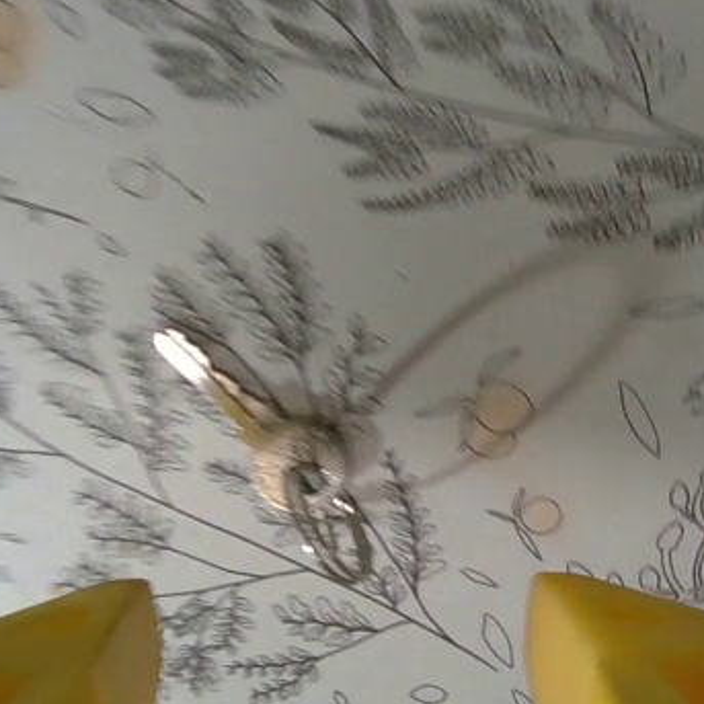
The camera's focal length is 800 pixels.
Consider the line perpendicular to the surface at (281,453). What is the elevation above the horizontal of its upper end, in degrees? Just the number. 88
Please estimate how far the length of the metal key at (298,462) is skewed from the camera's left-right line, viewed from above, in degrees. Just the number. 56
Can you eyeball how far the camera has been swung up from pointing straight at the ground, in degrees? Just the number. 19
